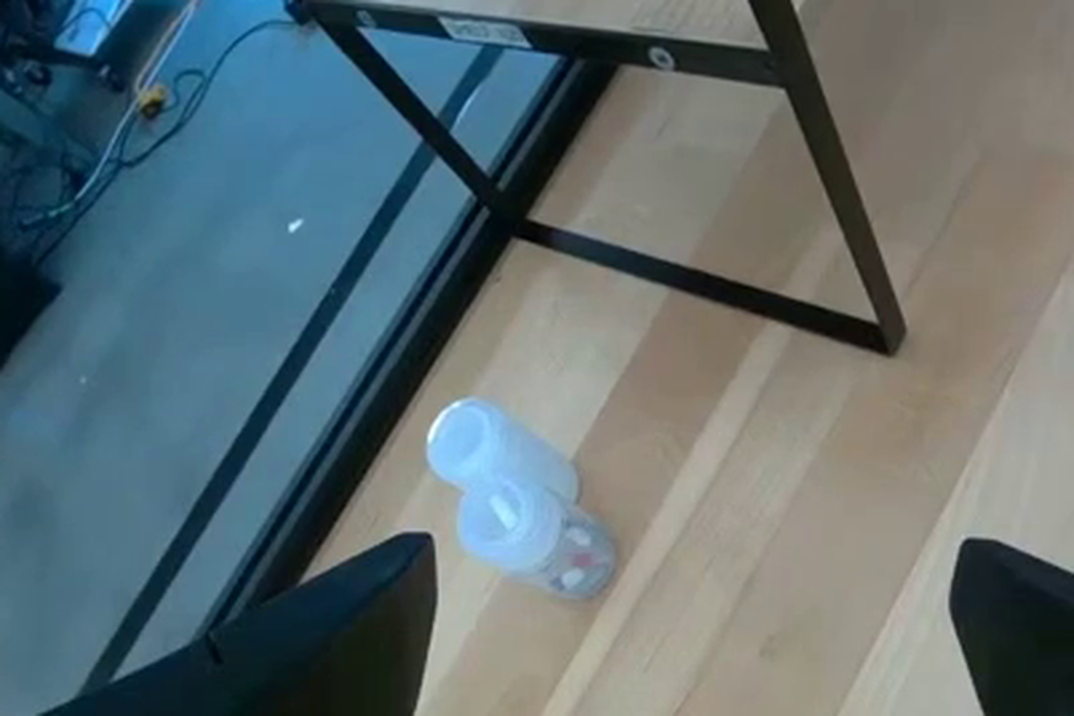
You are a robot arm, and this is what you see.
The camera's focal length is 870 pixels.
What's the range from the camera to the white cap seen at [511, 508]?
11.5 in.

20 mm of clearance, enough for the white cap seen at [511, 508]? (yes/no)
No.

